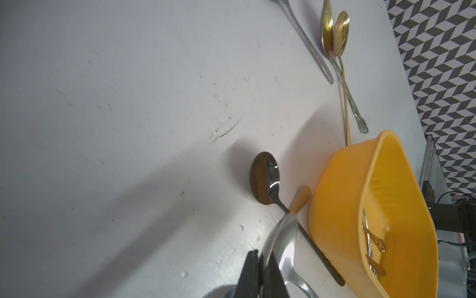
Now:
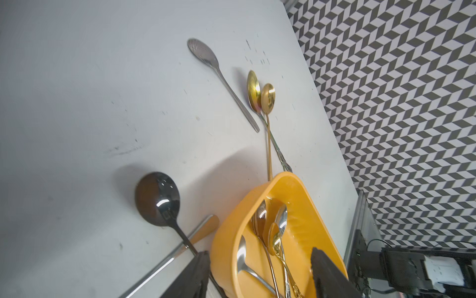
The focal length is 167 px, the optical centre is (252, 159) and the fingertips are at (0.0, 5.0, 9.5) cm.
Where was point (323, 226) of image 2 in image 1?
[418, 187]
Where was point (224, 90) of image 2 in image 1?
[294, 33]
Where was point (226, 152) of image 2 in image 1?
[306, 114]
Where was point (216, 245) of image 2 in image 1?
[322, 218]
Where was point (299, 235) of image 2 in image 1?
[378, 195]
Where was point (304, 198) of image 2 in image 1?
[400, 158]
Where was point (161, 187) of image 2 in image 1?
[271, 170]
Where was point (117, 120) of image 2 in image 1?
[210, 98]
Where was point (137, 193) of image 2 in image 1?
[250, 177]
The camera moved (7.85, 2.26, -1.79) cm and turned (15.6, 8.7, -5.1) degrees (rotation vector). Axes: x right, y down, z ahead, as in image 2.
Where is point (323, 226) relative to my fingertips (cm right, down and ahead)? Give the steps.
Same point in image 1: (418, 187)
Lens distortion: small
Corrected for the turn = (418, 187) rotated by (-15.6, -8.7, 5.1) degrees = (381, 244)
Shift in x = 381 - 323 = 58 px
Pixels from centre = 381 - 252 = 129 px
Depth = (focal length * move right - pixels from centre * move ahead) / shift = (167 * 7.85 - 129 * (-1.79)) / 58 = (1310.95 - (-230.91)) / 58 = 1541.86 / 58 = 26.6 cm
Right of the camera ≈ 11.2 cm
Down from the camera ≈ 9.9 cm
Offset = (right, down, depth) - fingertips = (11.2, 9.9, 26.6) - (0.0, 5.0, 9.5) = (11.2, 4.9, 17.1) cm
Between the fingers? no
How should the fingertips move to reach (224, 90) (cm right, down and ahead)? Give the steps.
Same point in image 1: (294, 33)
Lens distortion: small
Corrected for the turn = (294, 33) rotated by (-15.6, -8.7, 5.1) degrees = (271, 98)
Shift in x = 271 - 224 = 47 px
Pixels from centre = 271 - 252 = 19 px
Depth = (focal length * move right - pixels from centre * move ahead) / shift = (167 * 7.85 - 19 * (-1.79)) / 47 = (1310.95 - (-34.01)) / 47 = 1344.96 / 47 = 28.6 cm
Right of the camera ≈ -4.8 cm
Down from the camera ≈ -11.1 cm
Offset = (right, down, depth) - fingertips = (-4.8, -11.1, 28.6) - (0.0, 5.0, 9.5) = (-4.8, -16.1, 19.1) cm
Between the fingers? no
